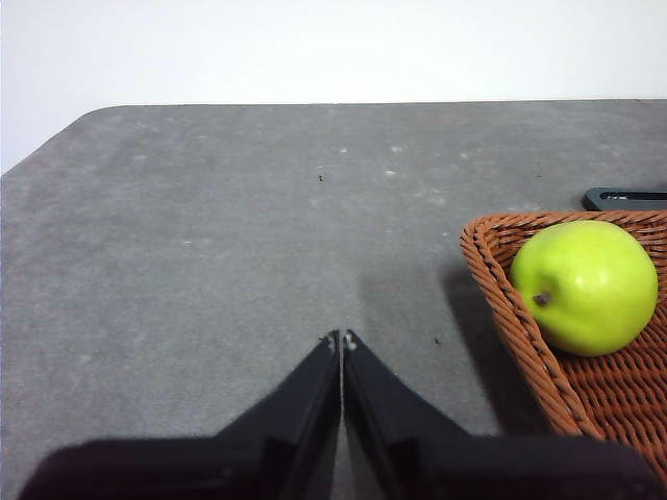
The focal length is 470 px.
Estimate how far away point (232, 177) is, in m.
0.508
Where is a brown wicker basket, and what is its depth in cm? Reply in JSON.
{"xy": [521, 323], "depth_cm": 22.2}
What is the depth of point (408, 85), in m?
0.733
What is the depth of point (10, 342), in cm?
29.8
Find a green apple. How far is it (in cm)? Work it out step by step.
Location: (587, 285)
Endpoints: (547, 227), (631, 341)
Apparent span = √((631 − 547)² + (341 − 227)²) = 142 px
Real span ≈ 7.1 cm
Depth = focal length × real span ÷ apparent span = 470 × 7.1 ÷ 142 = 23.5 cm
